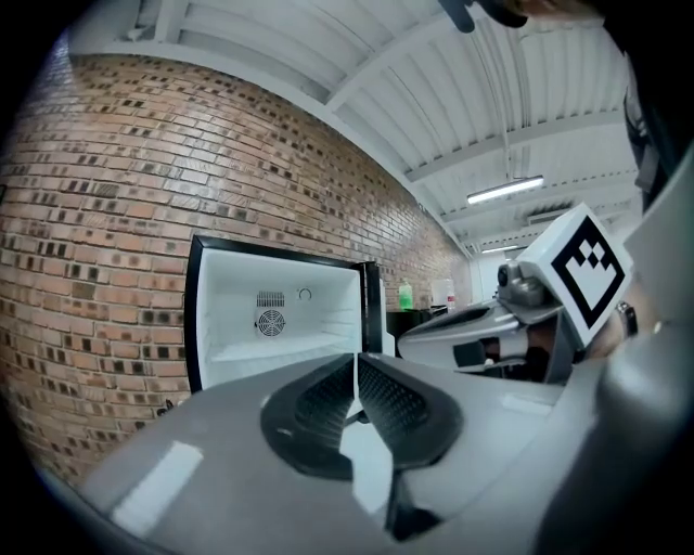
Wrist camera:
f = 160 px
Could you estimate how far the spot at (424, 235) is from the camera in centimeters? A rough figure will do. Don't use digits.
two hundred two centimetres
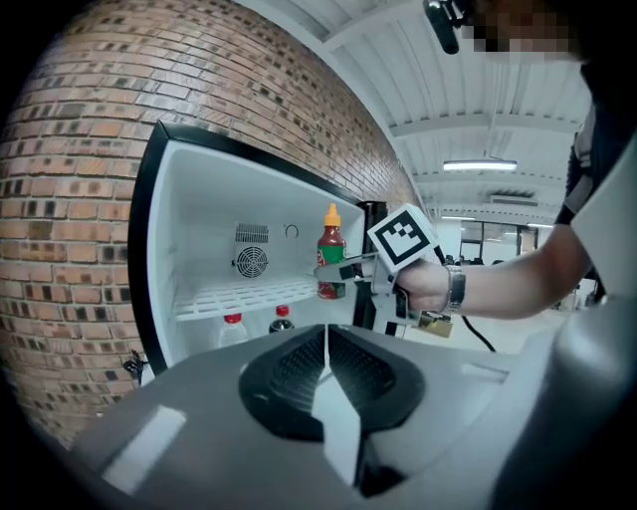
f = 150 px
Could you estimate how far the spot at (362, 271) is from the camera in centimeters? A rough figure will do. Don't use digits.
twenty-two centimetres
